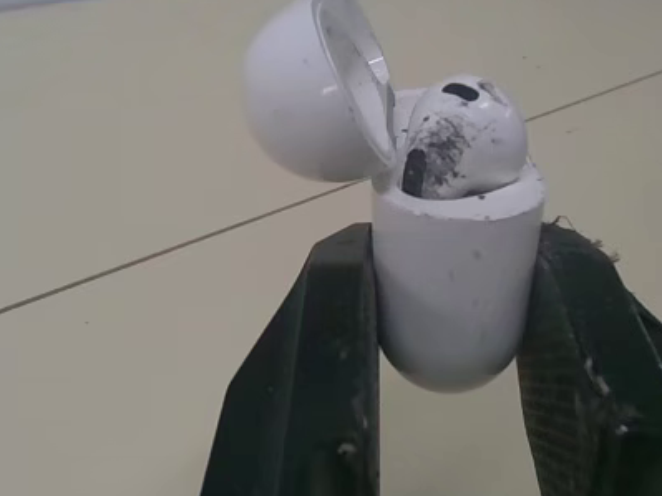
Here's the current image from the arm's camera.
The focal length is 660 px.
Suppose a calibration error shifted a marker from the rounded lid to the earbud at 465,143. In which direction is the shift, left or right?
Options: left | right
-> right
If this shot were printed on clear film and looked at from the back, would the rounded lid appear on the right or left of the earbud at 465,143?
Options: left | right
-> right
